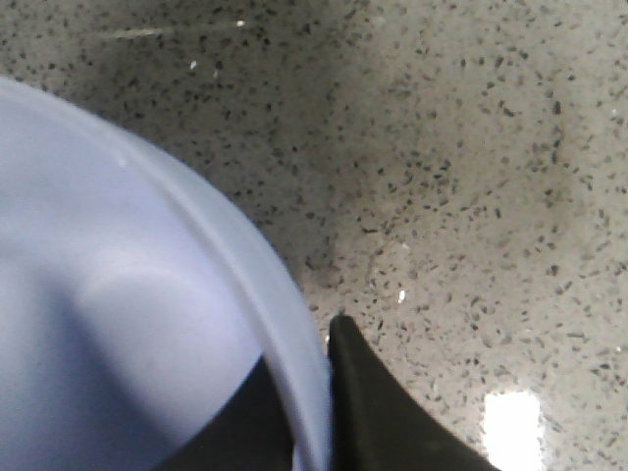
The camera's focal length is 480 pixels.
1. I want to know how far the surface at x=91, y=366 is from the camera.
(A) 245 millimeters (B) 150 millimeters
B
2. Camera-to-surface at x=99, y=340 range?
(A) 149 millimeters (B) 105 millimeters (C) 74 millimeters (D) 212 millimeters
A
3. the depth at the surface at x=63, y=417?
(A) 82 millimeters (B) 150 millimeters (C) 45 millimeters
B
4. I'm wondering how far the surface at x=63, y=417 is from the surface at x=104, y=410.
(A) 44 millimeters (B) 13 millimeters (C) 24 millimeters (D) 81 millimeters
B
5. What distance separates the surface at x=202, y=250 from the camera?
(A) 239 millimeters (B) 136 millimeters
B
